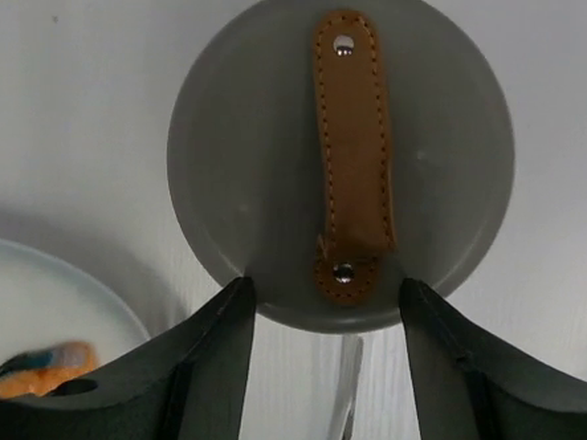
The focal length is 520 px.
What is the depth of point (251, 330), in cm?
14.7
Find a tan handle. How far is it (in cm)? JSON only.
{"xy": [358, 236], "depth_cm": 13.8}
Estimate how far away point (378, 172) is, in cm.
13.7
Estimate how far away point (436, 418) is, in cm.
10.5
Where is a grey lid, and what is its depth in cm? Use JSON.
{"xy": [244, 137], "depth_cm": 14.3}
